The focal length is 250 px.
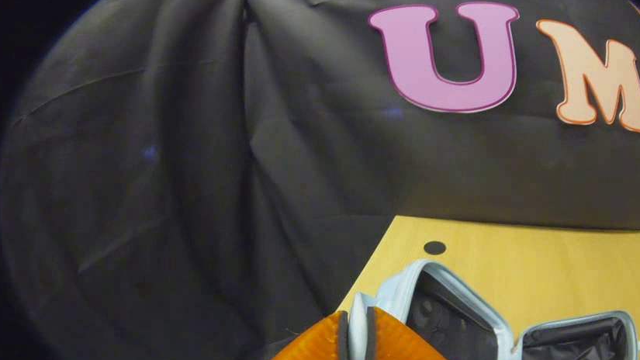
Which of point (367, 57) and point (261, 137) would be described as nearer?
point (367, 57)

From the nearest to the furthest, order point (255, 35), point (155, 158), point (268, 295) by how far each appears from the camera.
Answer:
point (155, 158), point (255, 35), point (268, 295)

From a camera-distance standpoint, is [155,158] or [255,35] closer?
[155,158]

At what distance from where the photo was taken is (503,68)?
0.358 meters

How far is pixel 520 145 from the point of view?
1.364ft

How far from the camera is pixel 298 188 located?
0.761 m

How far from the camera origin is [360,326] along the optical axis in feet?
0.346

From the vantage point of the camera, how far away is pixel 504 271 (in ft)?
1.224

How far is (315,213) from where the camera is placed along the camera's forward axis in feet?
2.578

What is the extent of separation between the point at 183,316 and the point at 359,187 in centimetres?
68.2

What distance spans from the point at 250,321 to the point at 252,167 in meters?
0.600

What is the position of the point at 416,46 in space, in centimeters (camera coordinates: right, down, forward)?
(19.3, -34.1, 44.4)

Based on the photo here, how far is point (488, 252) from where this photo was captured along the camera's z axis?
0.447m

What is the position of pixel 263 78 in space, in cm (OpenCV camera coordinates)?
(-17.4, -33.4, 65.9)

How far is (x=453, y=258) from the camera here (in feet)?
1.526

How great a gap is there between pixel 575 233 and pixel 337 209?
0.726 m

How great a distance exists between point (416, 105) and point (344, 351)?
0.554m
